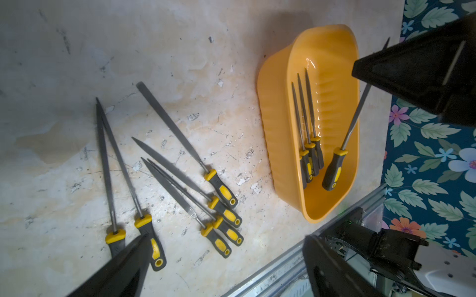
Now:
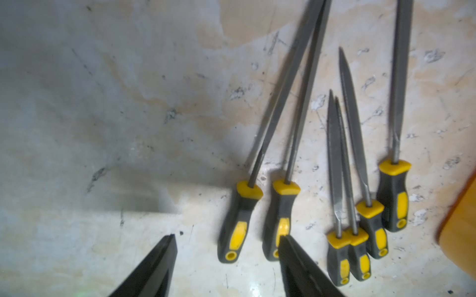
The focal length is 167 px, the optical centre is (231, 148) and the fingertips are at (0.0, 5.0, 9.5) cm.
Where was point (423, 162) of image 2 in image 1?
[232, 161]
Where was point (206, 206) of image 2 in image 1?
[92, 262]
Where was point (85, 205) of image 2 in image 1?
out of view
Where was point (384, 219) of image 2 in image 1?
[223, 203]
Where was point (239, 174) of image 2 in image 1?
[106, 229]
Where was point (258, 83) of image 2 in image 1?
[87, 176]
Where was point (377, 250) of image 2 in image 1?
[233, 222]
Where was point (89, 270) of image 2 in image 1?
out of view
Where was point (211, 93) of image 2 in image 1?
[55, 196]
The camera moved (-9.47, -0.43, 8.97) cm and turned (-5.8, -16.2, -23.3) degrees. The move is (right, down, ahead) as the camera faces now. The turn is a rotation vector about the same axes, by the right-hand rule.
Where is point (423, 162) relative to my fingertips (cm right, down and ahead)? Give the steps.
Match in image 1: (232, 161)
Lens distortion: small
Without the rotation = (232, 161) rotated by (5.8, 16.2, 23.3) degrees = (277, 154)
Parallax in x = 277 - 423 = -146 px
Pixels from centre = 277 - 231 = 46 px
Depth = (focal length · move right - pixels from centre · move ahead) / parallax = (167 · (-9.47) - 46 · 8.97) / (-146) = (-1581.49 - 412.62) / (-146) = -1994.11 / (-146) = 13.7 cm
Right of the camera ≈ 15.8 cm
Down from the camera ≈ 1.0 cm
Offset = (right, down, depth) - fingertips = (15.8, 1.0, 13.7) - (0.0, 5.0, 9.5) = (15.8, -4.0, 4.2) cm
Between the fingers? no
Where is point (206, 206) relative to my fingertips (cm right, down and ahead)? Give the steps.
Match in image 1: (92, 262)
Lens distortion: small
Without the rotation = (92, 262) rotated by (5.8, 16.2, 23.3) degrees = (139, 181)
Parallax in x = 139 - 206 = -67 px
Pixels from centre = 139 - 231 = -92 px
Depth = (focal length · move right - pixels from centre · move ahead) / parallax = (167 · (-9.47) - (-92) · 8.97) / (-67) = (-1581.49 - (-825.24)) / (-67) = -756.25 / (-67) = 11.3 cm
Right of the camera ≈ -1.7 cm
Down from the camera ≈ 3.7 cm
Offset = (right, down, depth) - fingertips = (-1.7, 3.7, 11.3) - (0.0, 5.0, 9.5) = (-1.7, -1.3, 1.8) cm
Between the fingers? no
